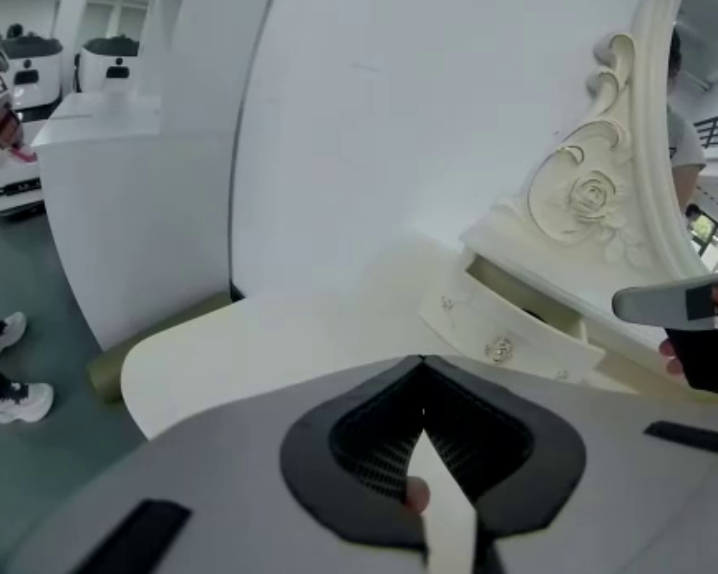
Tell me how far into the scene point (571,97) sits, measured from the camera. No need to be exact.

It's 200 mm away.

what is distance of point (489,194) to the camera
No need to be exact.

It's about 335 mm away.

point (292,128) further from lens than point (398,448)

Yep

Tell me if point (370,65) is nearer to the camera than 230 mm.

Nope

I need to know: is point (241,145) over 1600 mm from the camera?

Nope

